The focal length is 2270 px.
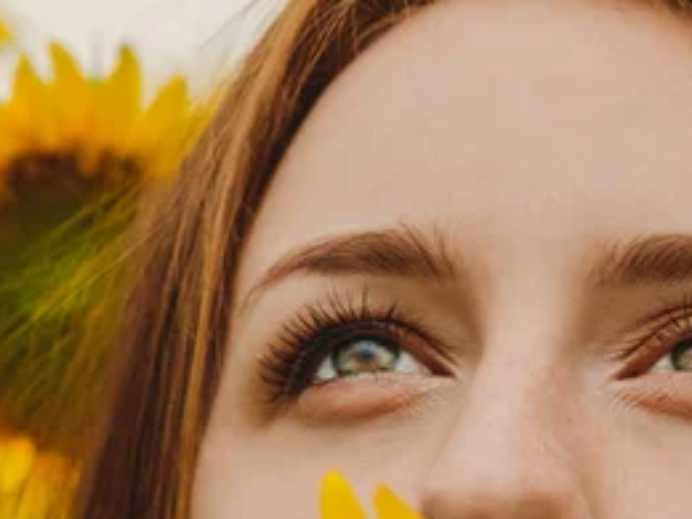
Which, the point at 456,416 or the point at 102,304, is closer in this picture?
the point at 456,416

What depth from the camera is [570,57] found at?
1.85 meters

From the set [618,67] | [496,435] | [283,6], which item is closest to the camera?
[496,435]

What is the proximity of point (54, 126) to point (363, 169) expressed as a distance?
1.92 ft

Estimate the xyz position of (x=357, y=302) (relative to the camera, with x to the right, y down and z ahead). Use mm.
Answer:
(9, 34, 1798)

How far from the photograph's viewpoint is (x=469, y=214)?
1.70m

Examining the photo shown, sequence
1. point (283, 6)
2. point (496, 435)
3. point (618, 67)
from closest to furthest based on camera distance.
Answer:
point (496, 435)
point (618, 67)
point (283, 6)

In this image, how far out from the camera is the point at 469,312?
1.70 metres

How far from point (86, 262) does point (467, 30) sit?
629mm

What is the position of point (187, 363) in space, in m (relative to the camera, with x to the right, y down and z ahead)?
(-0.14, 0.09, 2.08)

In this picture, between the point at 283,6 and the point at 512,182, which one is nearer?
the point at 512,182

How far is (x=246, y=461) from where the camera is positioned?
6.09ft

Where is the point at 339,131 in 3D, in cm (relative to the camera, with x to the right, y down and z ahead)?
(-1, -11, 195)

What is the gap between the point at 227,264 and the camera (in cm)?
203

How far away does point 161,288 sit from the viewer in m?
2.20

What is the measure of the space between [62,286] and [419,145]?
2.27ft

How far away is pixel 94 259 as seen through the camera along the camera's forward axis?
2.41 meters

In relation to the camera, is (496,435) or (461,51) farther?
(461,51)

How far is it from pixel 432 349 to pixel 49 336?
2.44ft

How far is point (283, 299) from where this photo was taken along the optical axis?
1.86 m

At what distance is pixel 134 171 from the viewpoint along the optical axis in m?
2.39

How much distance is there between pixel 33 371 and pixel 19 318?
0.19ft

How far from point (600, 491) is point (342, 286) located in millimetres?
334
